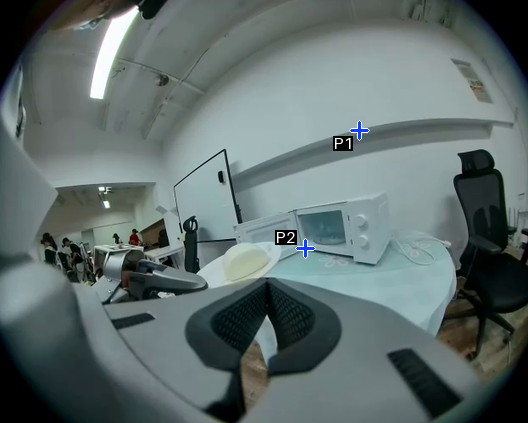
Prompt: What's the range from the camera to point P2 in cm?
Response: 75.2

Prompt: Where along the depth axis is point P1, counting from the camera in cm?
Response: 74.7

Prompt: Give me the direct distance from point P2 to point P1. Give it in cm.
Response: 97.8

